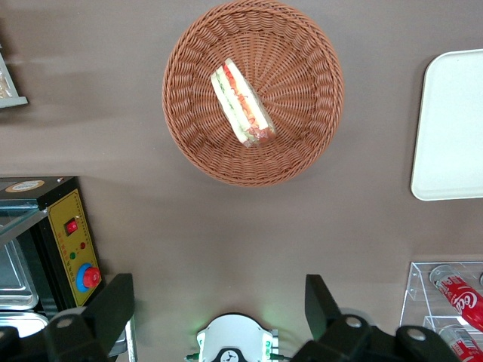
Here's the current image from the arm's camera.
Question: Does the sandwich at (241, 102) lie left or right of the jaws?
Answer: right

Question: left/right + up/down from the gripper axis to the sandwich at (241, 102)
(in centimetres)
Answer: right: 1.1 centimetres; up: 12.7 centimetres

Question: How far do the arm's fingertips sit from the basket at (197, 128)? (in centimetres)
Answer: roughly 40.9 centimetres

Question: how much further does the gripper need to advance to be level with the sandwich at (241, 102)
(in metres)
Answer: roughly 0.298 metres

